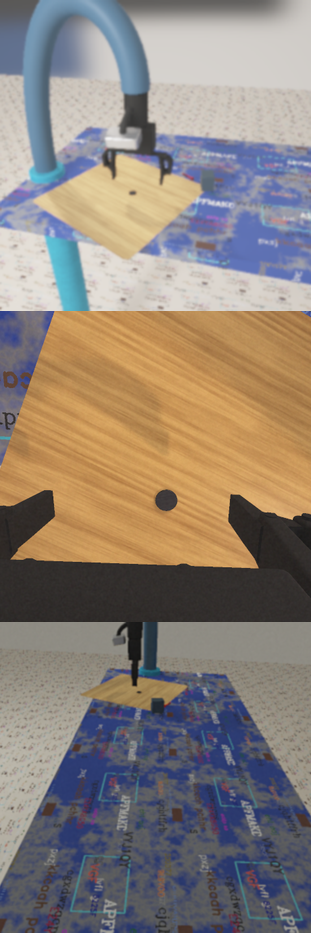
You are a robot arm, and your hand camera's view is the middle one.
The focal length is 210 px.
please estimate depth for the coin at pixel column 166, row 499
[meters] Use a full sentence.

Looking through the camera, the coin at pixel column 166, row 499 is about 0.171 meters away.

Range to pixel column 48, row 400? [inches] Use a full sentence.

Pixel column 48, row 400 sits 6.1 inches from the camera.

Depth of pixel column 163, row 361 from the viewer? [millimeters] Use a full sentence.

Seen from the camera, pixel column 163, row 361 lies at a depth of 150 millimeters.

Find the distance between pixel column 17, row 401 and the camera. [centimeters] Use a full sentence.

Relative to the camera, pixel column 17, row 401 sits at a depth of 15.6 centimeters.

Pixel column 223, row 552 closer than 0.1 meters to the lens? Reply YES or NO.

NO

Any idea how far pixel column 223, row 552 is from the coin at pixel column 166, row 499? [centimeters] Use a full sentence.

Pixel column 223, row 552 and the coin at pixel column 166, row 499 sit about 7.1 centimeters from each other.

